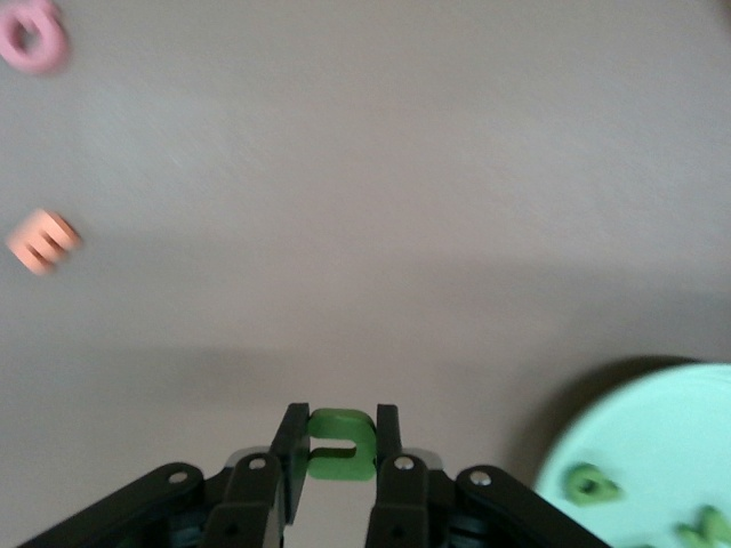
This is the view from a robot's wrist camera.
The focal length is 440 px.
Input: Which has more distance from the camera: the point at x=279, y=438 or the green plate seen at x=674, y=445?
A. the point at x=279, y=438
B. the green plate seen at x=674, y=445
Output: B
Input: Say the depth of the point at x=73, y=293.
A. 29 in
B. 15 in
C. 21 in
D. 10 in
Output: D
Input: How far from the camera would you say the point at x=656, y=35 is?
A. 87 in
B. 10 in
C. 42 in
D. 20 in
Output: B
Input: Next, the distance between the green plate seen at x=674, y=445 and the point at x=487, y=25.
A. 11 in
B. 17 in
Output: A
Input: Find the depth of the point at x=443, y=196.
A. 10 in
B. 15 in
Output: A
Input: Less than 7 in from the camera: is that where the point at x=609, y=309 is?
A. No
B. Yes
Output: A
